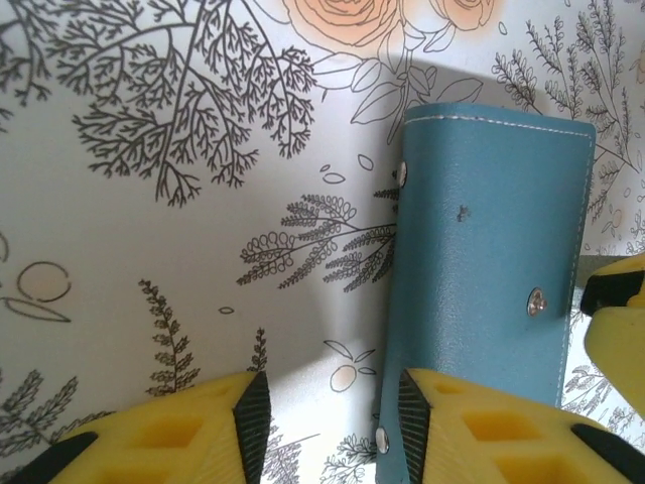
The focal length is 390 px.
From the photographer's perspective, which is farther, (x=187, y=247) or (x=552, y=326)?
(x=552, y=326)

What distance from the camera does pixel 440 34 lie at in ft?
0.348

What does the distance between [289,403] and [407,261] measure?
4.7 cm

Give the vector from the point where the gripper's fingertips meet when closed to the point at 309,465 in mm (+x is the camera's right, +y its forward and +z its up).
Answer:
(-6, 13, -26)

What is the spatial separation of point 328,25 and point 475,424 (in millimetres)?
87

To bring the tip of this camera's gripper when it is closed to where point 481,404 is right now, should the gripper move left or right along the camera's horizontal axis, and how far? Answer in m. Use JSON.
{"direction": "right", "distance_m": 0.026}

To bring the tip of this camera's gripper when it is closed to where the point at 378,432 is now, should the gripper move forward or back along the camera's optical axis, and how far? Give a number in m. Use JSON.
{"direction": "forward", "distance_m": 0.020}

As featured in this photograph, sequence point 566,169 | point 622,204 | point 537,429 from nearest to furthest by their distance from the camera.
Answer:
point 537,429 < point 566,169 < point 622,204

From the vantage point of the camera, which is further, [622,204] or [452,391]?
[622,204]

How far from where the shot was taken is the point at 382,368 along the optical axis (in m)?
0.115

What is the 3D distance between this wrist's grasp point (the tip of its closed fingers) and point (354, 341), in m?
0.017

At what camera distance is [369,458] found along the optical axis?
0.119 meters

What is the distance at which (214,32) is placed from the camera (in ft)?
0.246

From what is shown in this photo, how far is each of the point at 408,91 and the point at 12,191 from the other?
8.9 cm

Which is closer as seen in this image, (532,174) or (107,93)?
(107,93)

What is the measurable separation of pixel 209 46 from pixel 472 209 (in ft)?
0.223

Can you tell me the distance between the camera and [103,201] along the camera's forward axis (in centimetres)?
7.0

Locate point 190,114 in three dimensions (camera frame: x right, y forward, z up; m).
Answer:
(-0.026, 0.075, 0.025)

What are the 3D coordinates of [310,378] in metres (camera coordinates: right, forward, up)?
(-0.004, 0.102, -0.035)

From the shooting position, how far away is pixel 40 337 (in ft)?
0.223

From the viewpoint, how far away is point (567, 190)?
0.375ft

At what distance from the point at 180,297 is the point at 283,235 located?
0.026 m

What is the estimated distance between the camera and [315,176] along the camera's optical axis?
9.2 centimetres

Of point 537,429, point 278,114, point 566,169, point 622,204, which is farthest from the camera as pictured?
point 622,204

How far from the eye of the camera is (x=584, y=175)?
118 mm

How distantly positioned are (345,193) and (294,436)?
0.064m

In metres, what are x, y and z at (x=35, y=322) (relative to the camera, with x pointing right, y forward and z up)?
(-0.050, 0.067, -0.014)
